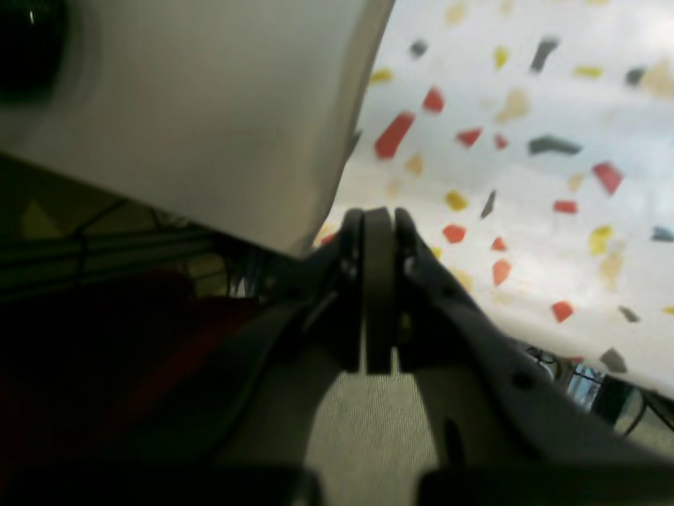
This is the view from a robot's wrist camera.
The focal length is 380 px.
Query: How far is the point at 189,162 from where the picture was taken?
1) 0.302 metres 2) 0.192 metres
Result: 2)
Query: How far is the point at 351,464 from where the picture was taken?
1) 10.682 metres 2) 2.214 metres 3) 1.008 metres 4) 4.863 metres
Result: 3)
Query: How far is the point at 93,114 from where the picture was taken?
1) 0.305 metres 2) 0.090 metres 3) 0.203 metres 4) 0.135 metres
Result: 3)
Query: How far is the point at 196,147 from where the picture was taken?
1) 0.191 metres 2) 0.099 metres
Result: 1)
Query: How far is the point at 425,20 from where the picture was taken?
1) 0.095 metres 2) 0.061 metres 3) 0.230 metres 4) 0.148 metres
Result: 4)
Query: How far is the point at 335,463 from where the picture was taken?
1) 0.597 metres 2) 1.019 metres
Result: 2)
